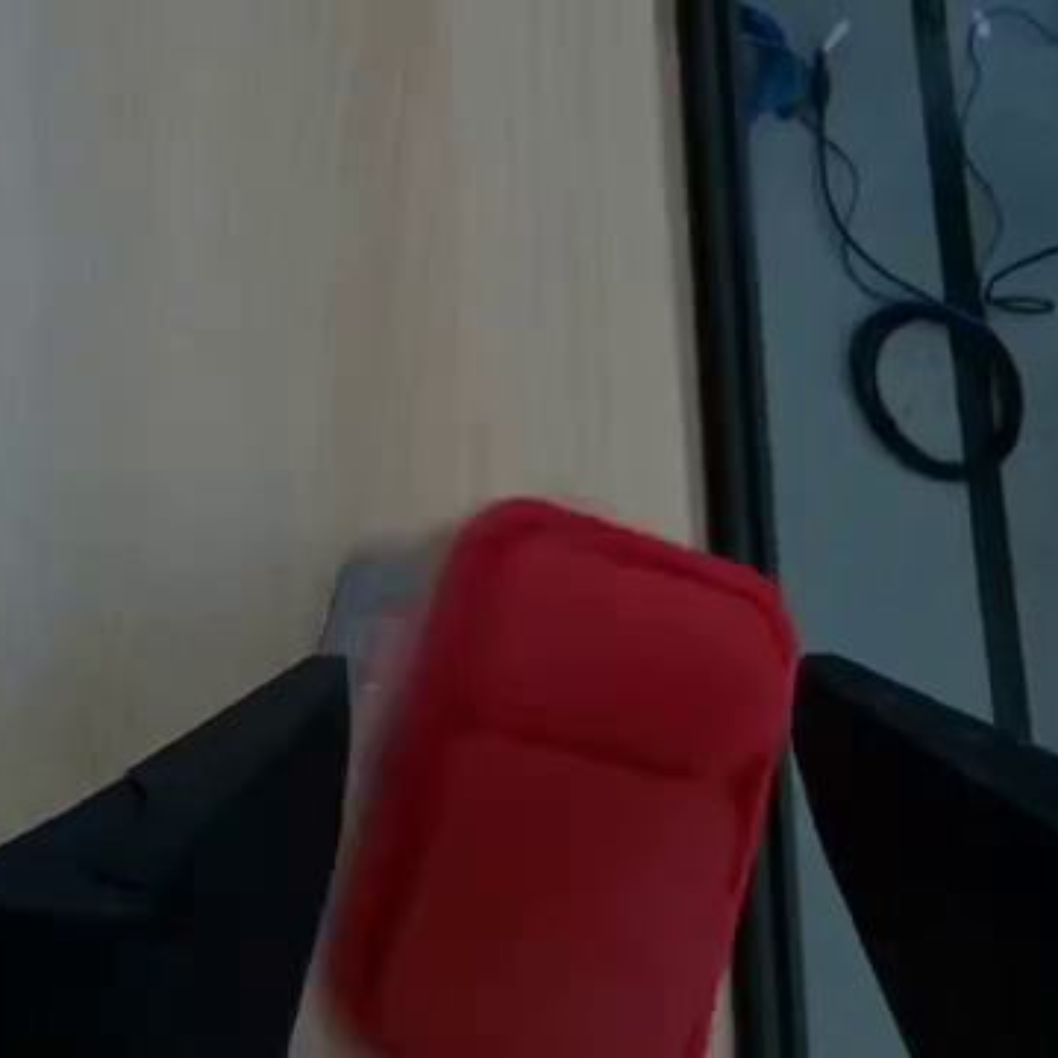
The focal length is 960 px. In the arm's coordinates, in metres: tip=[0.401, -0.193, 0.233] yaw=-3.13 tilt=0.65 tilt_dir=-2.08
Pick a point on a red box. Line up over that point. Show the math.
Red box: pixel (565, 780)
Spot straight below the gripper: (577, 691)
Gap right in the image ≈ -0.010 m
Gap up in the image ≈ -0.008 m
Image right, in the arm's axes = (cos(yaw), sin(yaw)) = (cos(-3.13), sin(-3.13)) = (-1.000, -0.012)
Image up, in the arm's axes = (-sin(yaw), cos(yaw)) = (0.012, -1.000)
Move = gap right × image right + gap up × image up = -0.010 × (-1.000, -0.012) + (-0.008) × (0.012, -1.000) = (0.010, 0.008) m
New position = tip + move = (0.401, -0.193) + (0.010, 0.008) = (0.411, -0.185) m
Distance to move = √(0.010² + 0.008²) = 0.013 m
Already lined up (within 0.02 m)? 0.013 < 0.02, so yes
